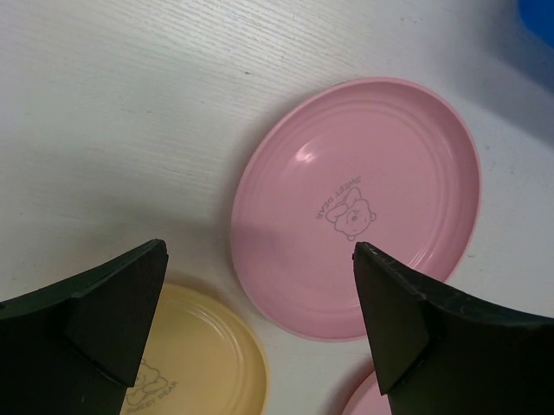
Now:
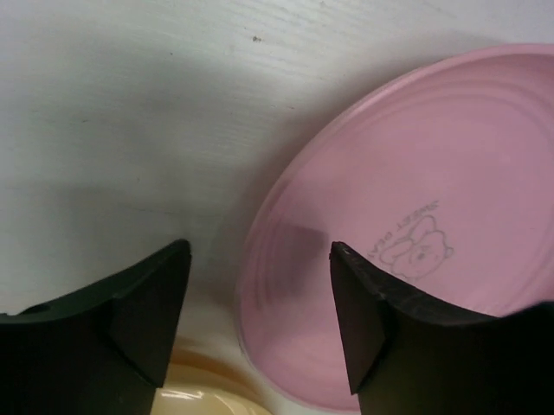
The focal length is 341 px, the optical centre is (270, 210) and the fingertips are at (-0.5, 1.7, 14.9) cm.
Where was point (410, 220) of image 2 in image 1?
[343, 190]
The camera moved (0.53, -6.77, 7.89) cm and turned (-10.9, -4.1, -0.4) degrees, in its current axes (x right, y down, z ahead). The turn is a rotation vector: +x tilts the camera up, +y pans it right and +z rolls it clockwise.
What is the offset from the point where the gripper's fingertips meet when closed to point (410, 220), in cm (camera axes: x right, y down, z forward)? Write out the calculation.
Match in image 1: (343, 190)
Lens distortion: small
Corrected for the turn = (343, 190) rotated by (10.9, 4.1, 0.4) degrees = (372, 123)
Shift in y = 123 − 220 = -97 px
Pixels from centre = 123 − 210 = -87 px
Depth = (focal length × move down − pixels from centre × move ahead) / shift = (341 × (-6.77) − (-87) × 7.89) / (-97) = (-2308.57 − (-686.43)) / (-97) = -1622.14 / (-97) = 16.7 cm
Right of the camera = (x − centre x) × depth / focal length = (410 − 270) × 16.7 / 341 = 6.9 cm
Down from the camera = (y − centre y) × depth / focal length = (220 − 210) × 16.7 / 341 = 0.5 cm
Offset = (right, down, depth) − fingertips = (6.9, 0.5, 16.7) − (-0.5, 1.7, 14.9) = (7.4, -1.2, 1.8) cm
Between the fingers? no
